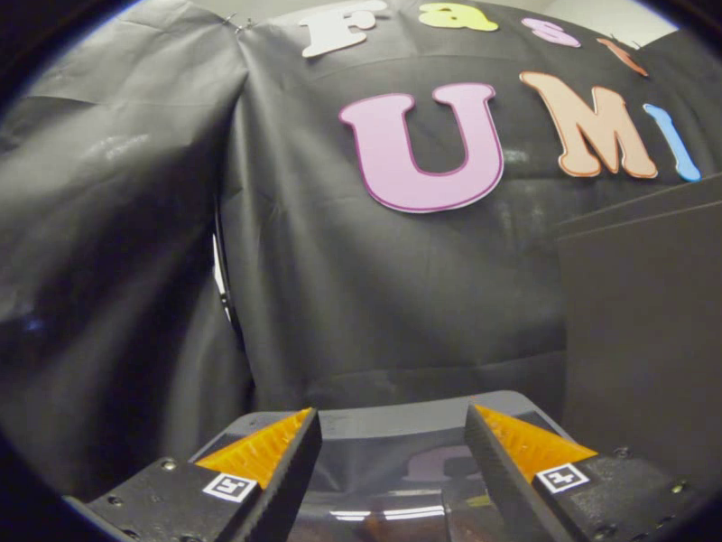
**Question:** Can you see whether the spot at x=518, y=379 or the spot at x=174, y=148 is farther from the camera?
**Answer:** The spot at x=518, y=379, it's more distant.

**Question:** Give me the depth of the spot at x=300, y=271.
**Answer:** Approximately 518 mm.

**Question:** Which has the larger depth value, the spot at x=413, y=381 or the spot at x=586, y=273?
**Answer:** That would be the spot at x=413, y=381.

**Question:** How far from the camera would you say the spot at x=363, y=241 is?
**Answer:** I'd estimate 520 mm.

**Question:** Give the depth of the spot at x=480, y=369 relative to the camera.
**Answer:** The spot at x=480, y=369 sits about 480 mm away.

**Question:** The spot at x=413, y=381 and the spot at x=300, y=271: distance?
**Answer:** Estimated: 309 mm.

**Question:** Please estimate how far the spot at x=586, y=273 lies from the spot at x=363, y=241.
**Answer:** ~371 mm

